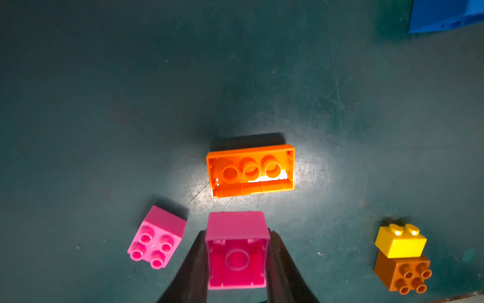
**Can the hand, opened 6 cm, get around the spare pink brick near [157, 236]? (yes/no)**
yes

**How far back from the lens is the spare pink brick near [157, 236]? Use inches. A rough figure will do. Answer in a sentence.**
The camera sees the spare pink brick near [157, 236] at a depth of 5 in.

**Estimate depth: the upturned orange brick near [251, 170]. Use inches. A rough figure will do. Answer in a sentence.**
Looking through the camera, the upturned orange brick near [251, 170] is about 5 in away.

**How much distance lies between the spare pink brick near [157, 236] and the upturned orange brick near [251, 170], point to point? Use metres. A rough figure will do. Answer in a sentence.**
From the spare pink brick near [157, 236] to the upturned orange brick near [251, 170] it is 0.09 m.

